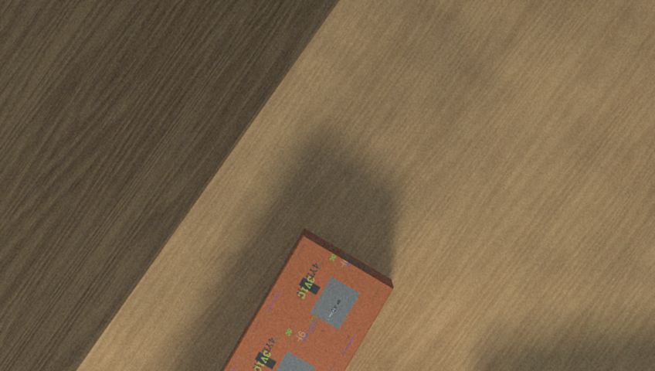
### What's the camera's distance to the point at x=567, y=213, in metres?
1.74 m

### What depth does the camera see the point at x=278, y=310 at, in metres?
1.67 m

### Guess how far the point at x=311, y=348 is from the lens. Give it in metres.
1.67 m

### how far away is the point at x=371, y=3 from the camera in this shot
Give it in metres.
1.73 m

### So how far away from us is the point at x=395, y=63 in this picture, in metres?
1.73 m

